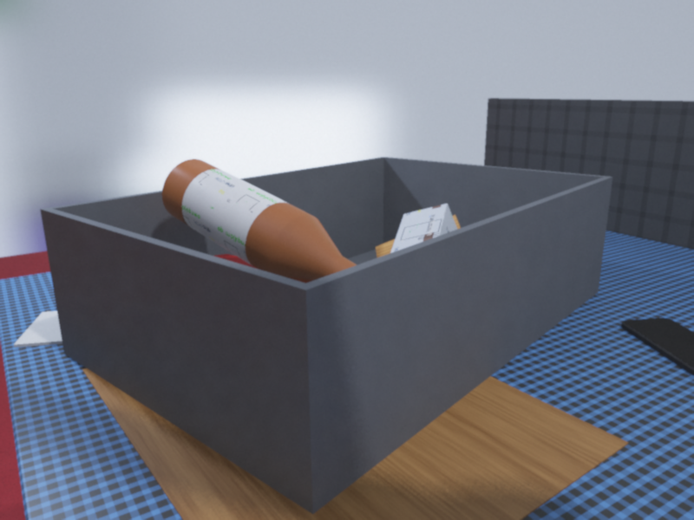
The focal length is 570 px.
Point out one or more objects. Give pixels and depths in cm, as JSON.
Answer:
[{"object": "bottle", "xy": [251, 223], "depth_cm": 57.2}]

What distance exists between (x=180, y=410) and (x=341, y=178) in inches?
21.34

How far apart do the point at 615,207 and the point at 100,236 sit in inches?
39.97

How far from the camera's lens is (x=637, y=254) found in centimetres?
103.2

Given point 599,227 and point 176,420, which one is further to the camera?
point 599,227

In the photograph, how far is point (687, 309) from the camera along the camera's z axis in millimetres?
776

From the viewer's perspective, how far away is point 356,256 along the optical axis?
1021mm

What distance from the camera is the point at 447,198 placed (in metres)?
0.96

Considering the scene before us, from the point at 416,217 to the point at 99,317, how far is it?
15.93 inches

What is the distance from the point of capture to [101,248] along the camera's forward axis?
21.10 inches

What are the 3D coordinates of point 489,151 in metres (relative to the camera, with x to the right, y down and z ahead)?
(0.359, -0.274, 1.439)

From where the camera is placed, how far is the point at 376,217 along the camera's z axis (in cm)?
104.8

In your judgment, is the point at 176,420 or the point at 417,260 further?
the point at 176,420

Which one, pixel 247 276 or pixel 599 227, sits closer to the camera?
pixel 247 276

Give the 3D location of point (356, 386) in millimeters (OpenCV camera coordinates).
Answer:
(7, 93, 420)

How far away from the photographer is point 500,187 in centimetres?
89.5

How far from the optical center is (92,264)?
21.91 inches

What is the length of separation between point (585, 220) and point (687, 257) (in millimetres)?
399
